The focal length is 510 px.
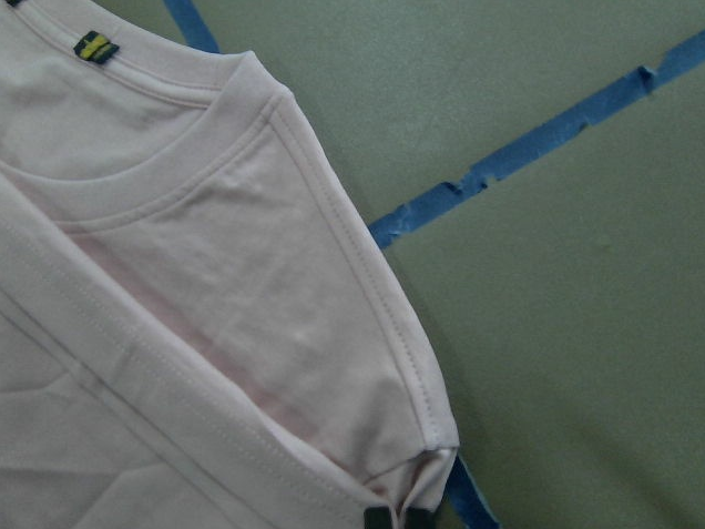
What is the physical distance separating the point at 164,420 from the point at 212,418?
1.8 centimetres

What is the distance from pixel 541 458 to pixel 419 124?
11.8 cm

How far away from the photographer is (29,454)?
17.4 centimetres

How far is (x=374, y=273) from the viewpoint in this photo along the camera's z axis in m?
0.17

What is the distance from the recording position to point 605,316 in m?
0.16

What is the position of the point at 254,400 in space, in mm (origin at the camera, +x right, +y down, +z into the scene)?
(-32, 45, 169)

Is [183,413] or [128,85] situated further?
[128,85]

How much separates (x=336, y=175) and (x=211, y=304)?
6.3cm

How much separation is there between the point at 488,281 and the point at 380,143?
62 millimetres

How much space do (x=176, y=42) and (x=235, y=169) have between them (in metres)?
0.06

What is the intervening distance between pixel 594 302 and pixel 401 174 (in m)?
0.08

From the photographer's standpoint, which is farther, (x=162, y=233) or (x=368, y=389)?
(x=162, y=233)

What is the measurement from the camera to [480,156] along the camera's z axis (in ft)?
0.59

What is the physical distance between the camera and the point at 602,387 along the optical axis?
0.16 m

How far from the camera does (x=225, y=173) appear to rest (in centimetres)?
18.7

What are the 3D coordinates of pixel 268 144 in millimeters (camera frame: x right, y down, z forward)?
(-31, -44, 188)

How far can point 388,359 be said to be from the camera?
16.4 cm

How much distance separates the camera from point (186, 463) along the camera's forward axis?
16.7 centimetres

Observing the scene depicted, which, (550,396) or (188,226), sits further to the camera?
(188,226)

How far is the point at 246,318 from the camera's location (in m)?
0.17

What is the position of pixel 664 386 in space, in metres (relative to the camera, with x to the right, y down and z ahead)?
(0.095, 0.037, 0.156)
